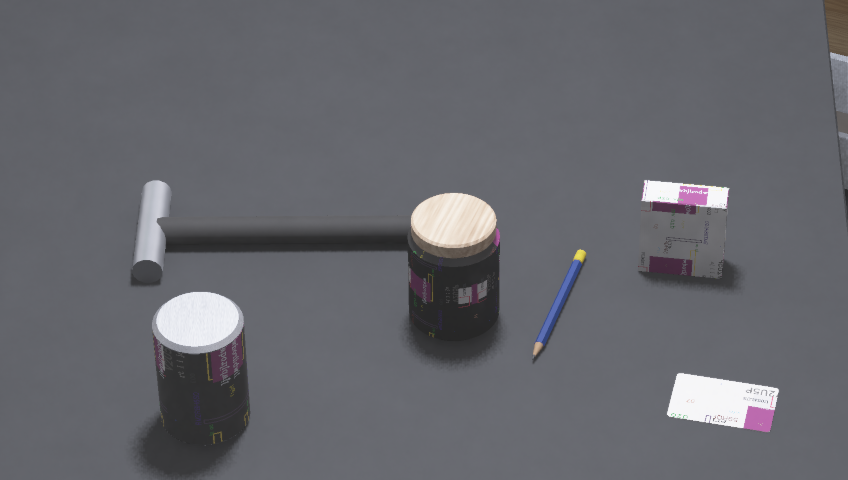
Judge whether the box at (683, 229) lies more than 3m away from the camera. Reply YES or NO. NO
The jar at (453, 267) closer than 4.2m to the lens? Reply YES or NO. YES
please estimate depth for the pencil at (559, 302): About 2.4m
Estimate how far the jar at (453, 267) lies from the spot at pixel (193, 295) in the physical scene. About 0.2m
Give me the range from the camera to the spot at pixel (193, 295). About 2.3m
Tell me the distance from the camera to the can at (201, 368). About 2.2m
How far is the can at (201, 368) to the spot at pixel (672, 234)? About 0.4m
